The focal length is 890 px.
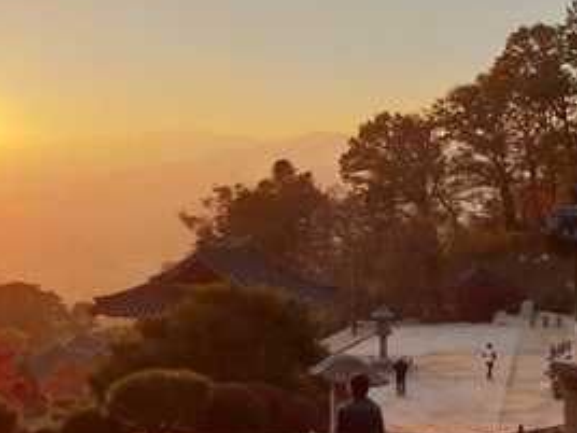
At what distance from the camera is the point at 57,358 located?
57409 millimetres

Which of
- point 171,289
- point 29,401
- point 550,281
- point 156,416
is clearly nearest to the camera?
point 156,416

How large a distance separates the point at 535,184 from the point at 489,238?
16.9 feet

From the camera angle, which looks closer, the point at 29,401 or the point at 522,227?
the point at 29,401

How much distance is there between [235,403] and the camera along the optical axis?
20.3 meters

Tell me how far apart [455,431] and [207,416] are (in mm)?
6204

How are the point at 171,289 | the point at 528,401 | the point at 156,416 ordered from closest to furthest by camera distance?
the point at 156,416
the point at 528,401
the point at 171,289

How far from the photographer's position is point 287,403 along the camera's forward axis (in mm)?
21492

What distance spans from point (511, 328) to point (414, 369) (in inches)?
535

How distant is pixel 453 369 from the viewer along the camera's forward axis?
110ft

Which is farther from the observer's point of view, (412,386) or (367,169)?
(367,169)

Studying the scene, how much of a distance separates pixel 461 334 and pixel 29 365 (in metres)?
26.0

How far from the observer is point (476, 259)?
54934 mm

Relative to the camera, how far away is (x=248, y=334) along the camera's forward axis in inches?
963

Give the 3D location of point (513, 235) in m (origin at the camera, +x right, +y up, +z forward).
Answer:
(14.02, -1.21, 54.85)

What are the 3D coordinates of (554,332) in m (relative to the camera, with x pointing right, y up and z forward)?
(13.03, -5.69, 43.07)

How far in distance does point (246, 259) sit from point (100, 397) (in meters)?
15.6

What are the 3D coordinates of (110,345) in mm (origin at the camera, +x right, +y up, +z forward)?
(-4762, -3486, 24351)

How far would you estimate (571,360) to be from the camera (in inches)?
352

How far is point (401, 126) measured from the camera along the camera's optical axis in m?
59.2

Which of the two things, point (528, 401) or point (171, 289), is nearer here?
point (528, 401)

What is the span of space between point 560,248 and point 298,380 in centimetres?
810

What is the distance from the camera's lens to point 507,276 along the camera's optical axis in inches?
2163
